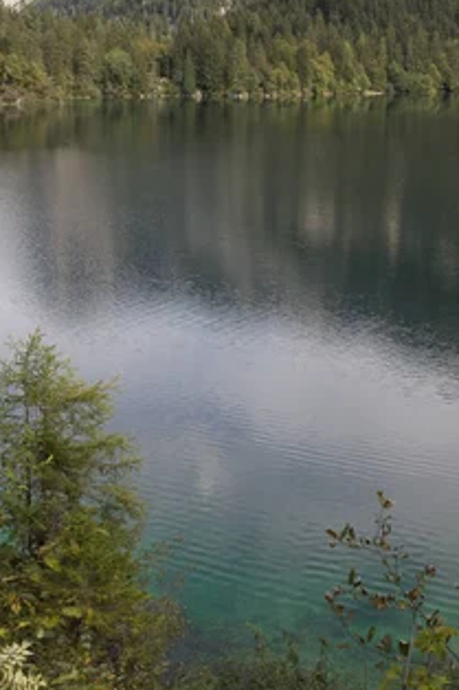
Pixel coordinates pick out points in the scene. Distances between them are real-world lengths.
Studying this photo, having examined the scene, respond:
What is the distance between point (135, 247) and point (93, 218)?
8.10 m

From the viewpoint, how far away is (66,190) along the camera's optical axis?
62.9m

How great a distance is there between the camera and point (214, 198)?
58320 millimetres

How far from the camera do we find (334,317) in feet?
117

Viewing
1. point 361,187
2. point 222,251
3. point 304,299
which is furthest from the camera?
point 361,187

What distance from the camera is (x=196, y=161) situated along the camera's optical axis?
73.3 metres

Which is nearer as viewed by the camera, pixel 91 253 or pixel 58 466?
pixel 58 466

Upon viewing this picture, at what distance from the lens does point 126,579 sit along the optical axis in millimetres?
12374

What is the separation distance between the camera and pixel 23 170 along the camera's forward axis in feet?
233

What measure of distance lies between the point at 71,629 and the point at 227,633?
16.1 feet

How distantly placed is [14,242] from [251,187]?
68.4 ft

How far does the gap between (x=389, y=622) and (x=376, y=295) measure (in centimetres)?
2312

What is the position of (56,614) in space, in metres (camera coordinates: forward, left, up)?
(10.46, 2.11, -3.28)

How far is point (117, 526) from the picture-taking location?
12.8m

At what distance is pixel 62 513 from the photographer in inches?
471

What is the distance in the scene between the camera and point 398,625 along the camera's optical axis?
54.4ft

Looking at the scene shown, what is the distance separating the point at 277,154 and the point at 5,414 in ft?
225

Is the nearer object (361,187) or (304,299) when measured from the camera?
(304,299)

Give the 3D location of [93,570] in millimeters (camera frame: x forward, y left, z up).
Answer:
(11687, 1864, -3094)

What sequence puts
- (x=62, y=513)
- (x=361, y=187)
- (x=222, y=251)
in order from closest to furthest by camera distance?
(x=62, y=513)
(x=222, y=251)
(x=361, y=187)

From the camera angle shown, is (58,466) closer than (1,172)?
Yes

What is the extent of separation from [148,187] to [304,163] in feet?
57.8

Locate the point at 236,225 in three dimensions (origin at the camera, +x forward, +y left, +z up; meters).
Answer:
(51.40, -0.45, 7.92)
